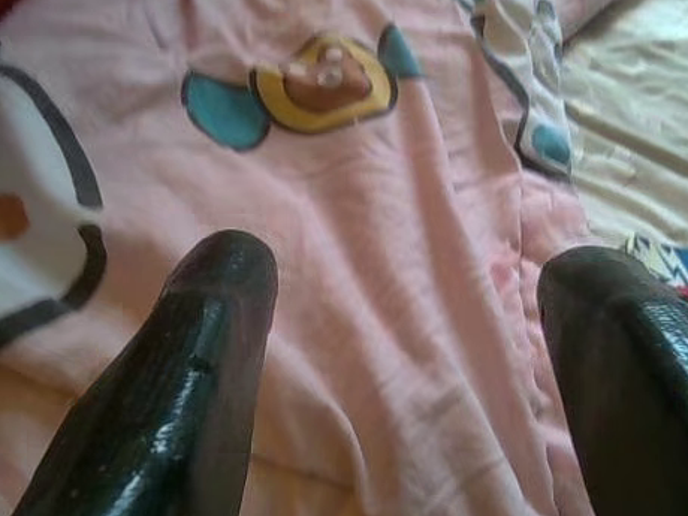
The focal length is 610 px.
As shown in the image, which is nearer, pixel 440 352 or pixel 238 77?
pixel 440 352

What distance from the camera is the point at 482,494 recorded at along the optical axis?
0.225 m

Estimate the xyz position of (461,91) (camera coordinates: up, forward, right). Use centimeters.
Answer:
(9.8, 34.8, 6.9)

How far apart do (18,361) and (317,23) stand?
23.8 centimetres

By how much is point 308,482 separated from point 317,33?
241mm

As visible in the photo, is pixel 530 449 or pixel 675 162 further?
pixel 675 162

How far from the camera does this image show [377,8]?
358 mm

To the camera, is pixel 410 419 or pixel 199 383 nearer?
pixel 199 383

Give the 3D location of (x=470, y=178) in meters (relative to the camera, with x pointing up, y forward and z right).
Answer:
(0.043, 0.323, 0.068)

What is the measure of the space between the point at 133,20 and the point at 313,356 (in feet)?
0.724

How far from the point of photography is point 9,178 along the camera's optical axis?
24.9cm

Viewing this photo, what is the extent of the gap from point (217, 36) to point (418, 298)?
18.9 cm

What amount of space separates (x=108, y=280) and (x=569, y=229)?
0.234 m

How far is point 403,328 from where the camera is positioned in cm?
25.3

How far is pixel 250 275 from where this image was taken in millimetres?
90

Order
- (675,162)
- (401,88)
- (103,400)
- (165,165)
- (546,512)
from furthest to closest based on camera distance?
1. (675,162)
2. (401,88)
3. (165,165)
4. (546,512)
5. (103,400)

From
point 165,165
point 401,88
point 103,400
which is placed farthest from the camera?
point 401,88

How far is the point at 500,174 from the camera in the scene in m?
0.334

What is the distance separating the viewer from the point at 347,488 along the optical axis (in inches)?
8.83

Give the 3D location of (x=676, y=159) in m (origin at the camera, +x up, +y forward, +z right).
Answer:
(0.066, 0.387, 0.222)

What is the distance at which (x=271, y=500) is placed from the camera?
22.2 cm

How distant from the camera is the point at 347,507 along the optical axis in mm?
224

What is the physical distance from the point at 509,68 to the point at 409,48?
6.7 centimetres
